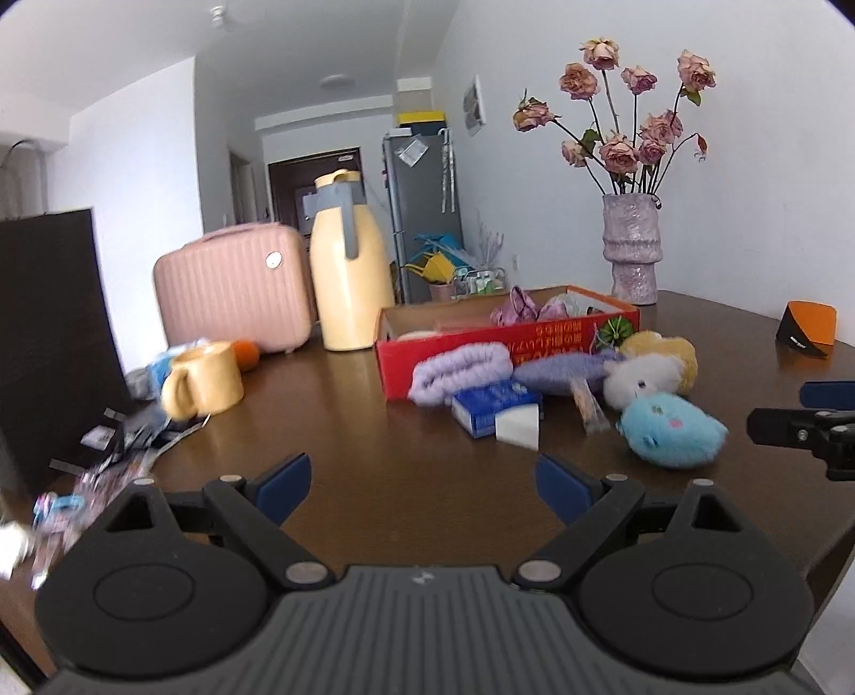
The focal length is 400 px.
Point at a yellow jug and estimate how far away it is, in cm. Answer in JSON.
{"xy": [346, 252], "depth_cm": 62.6}
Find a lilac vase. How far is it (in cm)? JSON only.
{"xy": [630, 237], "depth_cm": 72.8}
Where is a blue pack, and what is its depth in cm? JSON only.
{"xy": [476, 406], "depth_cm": 35.8}
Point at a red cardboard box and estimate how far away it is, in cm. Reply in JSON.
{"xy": [535, 341], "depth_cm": 44.8}
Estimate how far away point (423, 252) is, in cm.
310.2
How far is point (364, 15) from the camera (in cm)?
211.0
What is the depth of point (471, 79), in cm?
215.2
